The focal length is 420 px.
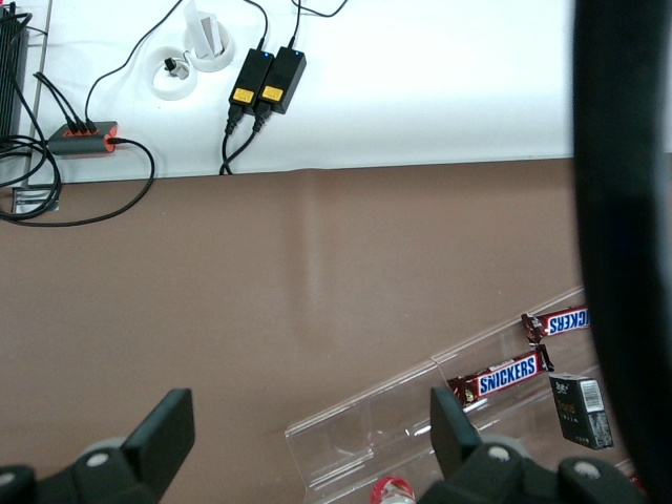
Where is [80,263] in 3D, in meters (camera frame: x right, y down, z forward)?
(-0.386, 0.021, 0.618)

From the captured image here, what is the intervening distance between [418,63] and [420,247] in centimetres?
31.8

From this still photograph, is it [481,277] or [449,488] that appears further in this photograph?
[481,277]

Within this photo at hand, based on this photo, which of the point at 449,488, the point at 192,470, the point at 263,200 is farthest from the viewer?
the point at 263,200

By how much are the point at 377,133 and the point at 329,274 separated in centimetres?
24.7

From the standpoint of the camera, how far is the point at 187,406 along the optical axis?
0.136 metres

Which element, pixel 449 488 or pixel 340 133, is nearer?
pixel 449 488

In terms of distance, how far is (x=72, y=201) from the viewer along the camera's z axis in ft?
2.147

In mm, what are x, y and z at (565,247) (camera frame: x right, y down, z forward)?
(327, -2, 614)

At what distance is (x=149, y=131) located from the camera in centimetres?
66.6

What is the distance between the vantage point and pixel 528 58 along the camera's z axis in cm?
70.3

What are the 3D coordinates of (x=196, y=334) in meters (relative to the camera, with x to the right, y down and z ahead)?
(-0.203, 0.120, 0.583)

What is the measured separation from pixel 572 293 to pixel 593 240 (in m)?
0.093

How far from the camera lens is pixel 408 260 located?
0.616 m

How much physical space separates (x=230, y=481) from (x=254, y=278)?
26.4 cm

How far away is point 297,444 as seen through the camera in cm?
54.6

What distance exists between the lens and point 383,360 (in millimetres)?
573

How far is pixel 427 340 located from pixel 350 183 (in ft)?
0.882

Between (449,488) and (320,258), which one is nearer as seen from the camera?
(449,488)

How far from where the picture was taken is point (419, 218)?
2.100 ft

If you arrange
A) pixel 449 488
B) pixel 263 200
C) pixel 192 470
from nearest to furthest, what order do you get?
pixel 449 488 < pixel 192 470 < pixel 263 200

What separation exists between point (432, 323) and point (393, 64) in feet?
1.415

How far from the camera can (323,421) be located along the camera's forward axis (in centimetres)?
55.2
